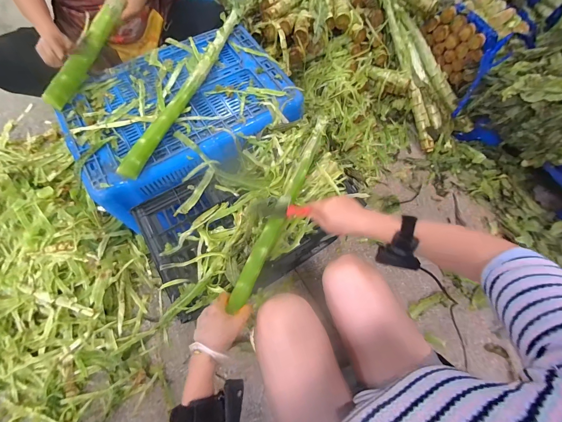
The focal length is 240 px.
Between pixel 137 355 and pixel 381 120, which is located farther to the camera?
pixel 381 120

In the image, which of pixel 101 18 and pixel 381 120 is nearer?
pixel 101 18

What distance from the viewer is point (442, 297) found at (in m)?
0.813

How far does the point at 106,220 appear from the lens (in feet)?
2.579

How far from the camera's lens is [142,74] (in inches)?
26.87

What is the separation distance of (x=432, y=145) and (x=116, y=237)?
1.222 metres

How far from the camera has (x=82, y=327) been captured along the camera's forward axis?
0.702m

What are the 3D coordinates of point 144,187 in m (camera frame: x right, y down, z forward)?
(-0.328, -0.055, 0.584)

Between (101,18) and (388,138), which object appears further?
(388,138)

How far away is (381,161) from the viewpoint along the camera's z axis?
3.281 feet

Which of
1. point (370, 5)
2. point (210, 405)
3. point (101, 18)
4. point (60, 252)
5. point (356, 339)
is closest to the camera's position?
point (210, 405)

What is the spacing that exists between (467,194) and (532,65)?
0.488 m

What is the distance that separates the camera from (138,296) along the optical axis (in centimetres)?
79.3

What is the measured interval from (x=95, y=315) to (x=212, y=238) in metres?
0.478

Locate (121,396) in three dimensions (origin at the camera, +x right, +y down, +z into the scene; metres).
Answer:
(-0.451, 0.524, 0.690)

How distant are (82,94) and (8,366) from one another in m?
0.779

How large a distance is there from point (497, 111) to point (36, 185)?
1576 mm

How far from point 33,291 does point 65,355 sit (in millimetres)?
205

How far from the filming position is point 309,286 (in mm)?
819

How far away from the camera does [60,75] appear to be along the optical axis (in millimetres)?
589

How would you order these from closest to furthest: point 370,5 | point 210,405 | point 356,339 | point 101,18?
point 210,405
point 356,339
point 101,18
point 370,5

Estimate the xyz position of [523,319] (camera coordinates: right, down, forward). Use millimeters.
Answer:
(246, 110, 247)

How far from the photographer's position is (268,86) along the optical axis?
2.237ft
